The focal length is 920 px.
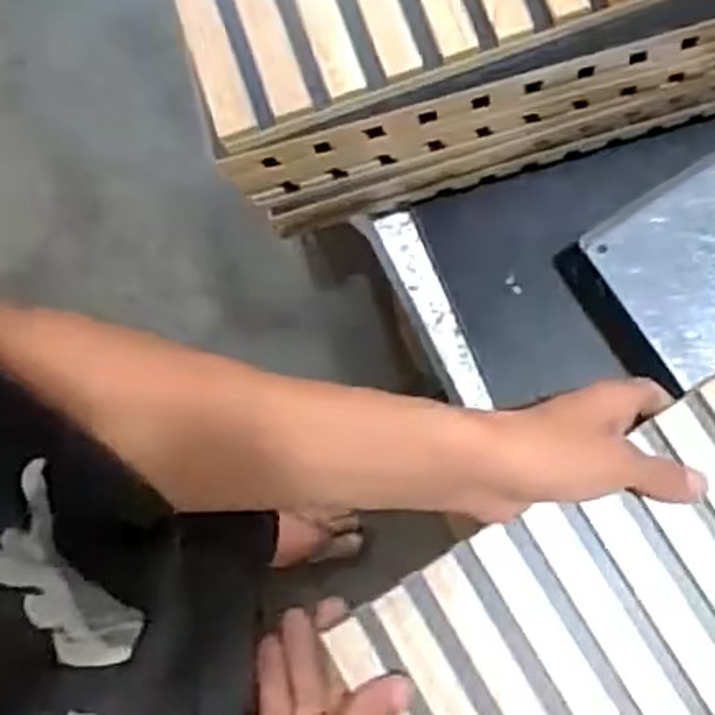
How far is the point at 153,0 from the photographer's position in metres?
1.648

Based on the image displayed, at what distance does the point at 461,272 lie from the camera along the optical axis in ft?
2.130

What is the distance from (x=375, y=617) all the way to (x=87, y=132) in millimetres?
1393

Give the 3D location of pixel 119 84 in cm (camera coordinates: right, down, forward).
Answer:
(-41.4, -48.7, 166.5)

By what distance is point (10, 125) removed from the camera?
1.746 m

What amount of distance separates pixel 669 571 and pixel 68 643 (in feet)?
0.994

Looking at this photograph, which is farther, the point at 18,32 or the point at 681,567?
the point at 18,32

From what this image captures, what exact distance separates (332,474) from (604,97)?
0.281m

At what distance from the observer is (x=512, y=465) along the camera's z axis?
0.462 meters

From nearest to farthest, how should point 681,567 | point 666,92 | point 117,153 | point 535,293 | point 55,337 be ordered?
point 55,337 → point 681,567 → point 666,92 → point 535,293 → point 117,153

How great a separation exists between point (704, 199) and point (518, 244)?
0.461 ft

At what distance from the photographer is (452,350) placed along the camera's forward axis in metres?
0.658

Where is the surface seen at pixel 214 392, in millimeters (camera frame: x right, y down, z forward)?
(-66, 15, 453)

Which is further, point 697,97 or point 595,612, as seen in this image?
point 697,97

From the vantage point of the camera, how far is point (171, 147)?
1630 millimetres

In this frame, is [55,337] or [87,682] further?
[55,337]

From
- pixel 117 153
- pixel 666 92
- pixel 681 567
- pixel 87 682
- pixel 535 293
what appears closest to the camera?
pixel 87 682

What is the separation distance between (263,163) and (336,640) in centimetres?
26.2

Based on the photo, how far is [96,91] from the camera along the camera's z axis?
5.541 feet

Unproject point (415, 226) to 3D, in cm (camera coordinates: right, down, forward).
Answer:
(4.4, -9.8, 67.1)

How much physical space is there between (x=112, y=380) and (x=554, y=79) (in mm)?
285

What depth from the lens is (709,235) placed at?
0.551 metres

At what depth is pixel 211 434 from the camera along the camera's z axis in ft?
1.504
